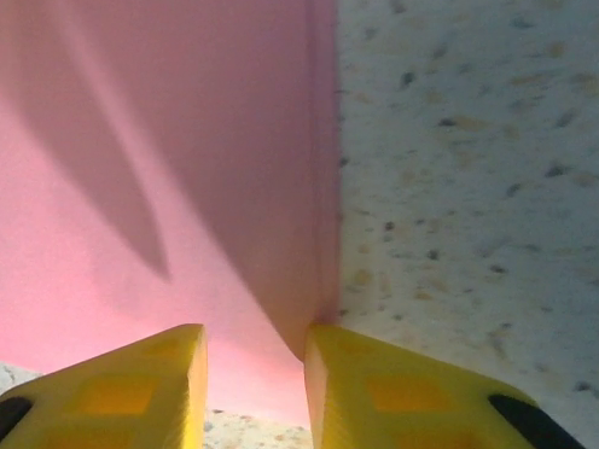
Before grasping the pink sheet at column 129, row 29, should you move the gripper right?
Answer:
No.
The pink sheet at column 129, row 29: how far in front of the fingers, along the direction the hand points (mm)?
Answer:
26
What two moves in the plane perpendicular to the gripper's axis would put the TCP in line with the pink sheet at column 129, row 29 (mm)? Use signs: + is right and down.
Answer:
-25, -57
